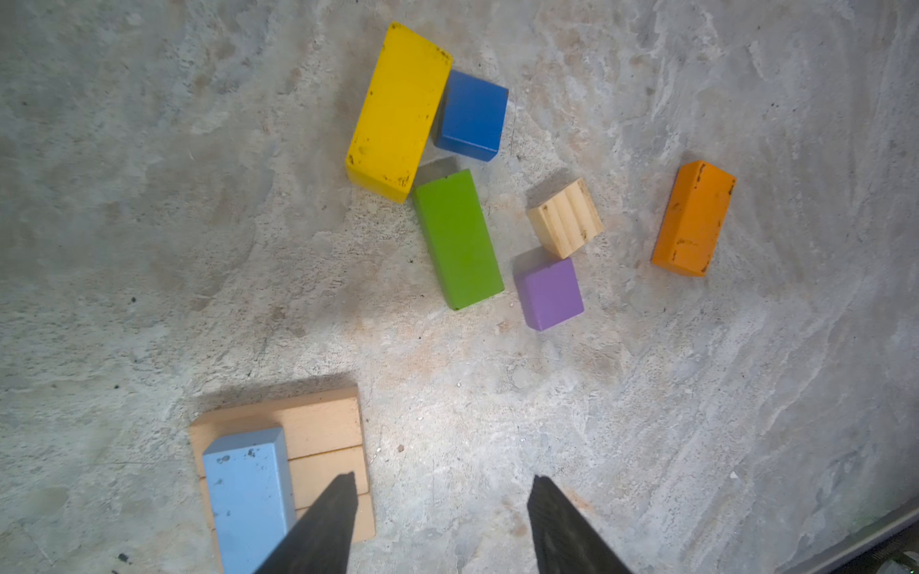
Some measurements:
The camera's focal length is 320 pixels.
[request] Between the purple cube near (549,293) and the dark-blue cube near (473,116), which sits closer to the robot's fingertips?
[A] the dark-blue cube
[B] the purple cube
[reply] B
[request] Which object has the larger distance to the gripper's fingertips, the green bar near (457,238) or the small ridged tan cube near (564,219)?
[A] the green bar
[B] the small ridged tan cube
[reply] B
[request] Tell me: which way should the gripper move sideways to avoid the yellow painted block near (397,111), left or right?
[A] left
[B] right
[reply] B
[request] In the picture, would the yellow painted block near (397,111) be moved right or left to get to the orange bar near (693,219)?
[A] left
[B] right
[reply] B
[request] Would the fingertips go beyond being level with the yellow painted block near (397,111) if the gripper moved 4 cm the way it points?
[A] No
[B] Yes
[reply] A
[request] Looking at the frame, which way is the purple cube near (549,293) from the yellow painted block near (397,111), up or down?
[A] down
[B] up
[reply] A
